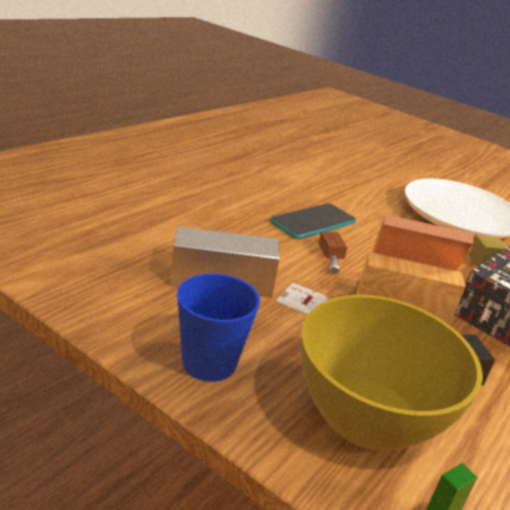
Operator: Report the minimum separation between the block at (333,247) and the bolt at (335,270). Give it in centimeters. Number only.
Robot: 1.1
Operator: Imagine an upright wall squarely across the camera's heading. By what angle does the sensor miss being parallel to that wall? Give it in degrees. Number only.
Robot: 30
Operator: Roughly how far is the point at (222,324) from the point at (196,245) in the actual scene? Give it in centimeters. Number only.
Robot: 18.8
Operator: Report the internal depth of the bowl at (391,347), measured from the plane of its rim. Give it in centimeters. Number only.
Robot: 8.5
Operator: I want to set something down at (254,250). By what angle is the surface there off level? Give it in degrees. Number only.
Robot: 2
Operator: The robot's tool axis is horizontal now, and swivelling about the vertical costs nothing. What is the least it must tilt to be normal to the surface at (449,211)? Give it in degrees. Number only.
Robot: 90
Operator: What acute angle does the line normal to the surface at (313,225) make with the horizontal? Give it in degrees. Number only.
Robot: 88
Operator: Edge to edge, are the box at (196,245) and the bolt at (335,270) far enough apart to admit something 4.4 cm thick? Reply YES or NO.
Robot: YES.
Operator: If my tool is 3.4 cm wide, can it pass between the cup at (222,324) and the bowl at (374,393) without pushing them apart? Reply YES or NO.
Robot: YES.
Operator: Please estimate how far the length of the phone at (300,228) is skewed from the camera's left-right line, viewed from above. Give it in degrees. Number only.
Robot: 39
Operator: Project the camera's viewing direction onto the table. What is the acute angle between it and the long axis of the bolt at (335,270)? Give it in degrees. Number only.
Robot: 1
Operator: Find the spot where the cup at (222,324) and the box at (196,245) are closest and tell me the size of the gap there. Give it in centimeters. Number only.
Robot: 9.9
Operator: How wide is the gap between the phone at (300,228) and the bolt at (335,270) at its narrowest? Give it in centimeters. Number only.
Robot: 7.1
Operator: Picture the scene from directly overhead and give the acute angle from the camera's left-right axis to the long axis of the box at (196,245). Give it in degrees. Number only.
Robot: 0
